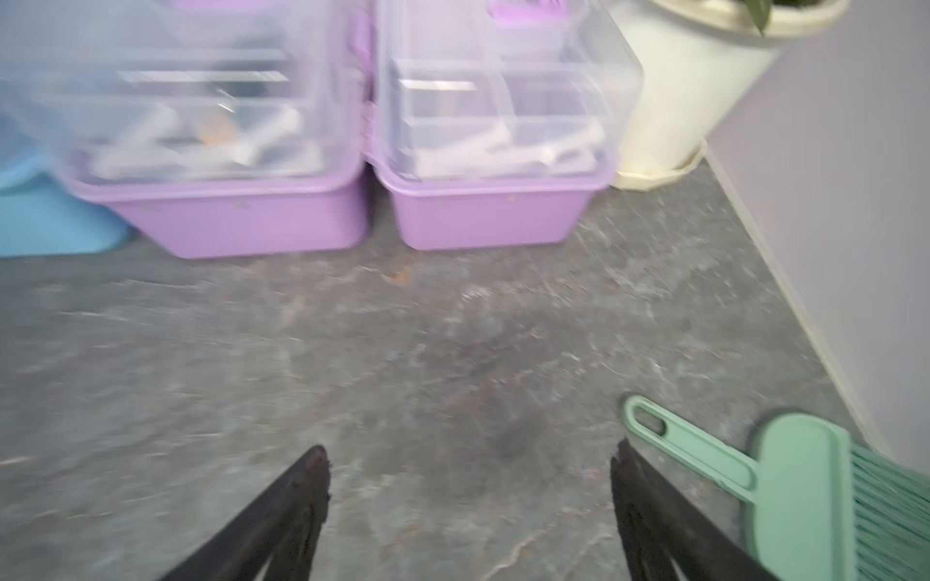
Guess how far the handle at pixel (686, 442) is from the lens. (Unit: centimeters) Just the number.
21
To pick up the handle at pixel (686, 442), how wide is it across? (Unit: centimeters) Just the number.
2
